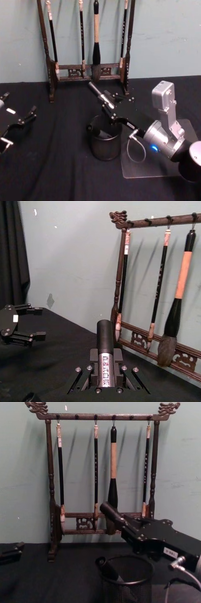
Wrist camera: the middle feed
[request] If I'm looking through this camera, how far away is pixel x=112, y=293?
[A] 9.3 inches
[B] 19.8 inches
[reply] [B] 19.8 inches
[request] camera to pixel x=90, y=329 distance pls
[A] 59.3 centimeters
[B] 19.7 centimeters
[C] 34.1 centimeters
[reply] [A] 59.3 centimeters
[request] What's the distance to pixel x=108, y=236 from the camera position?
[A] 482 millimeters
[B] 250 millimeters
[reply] [A] 482 millimeters
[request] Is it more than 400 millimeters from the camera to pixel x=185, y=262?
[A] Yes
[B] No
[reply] [B] No
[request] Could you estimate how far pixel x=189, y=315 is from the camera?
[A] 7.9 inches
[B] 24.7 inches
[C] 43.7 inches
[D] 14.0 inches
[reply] [D] 14.0 inches
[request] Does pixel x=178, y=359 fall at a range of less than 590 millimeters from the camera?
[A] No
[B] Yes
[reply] [B] Yes
